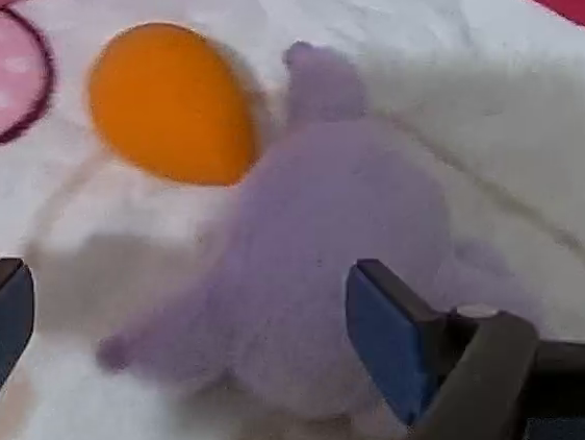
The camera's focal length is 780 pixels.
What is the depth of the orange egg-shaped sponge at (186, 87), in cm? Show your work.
Actual size ≈ 4.2 cm
Opposite edges: (144, 173), (210, 40)
Apparent size = √((210 − 144)² + (173 − 40)²) = 148 px
Depth = focal length × actual size / apparent size = 780 × 4.2 / 148 = 22.1 cm
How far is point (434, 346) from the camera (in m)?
0.103
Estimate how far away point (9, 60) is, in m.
0.243
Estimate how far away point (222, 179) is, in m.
0.220
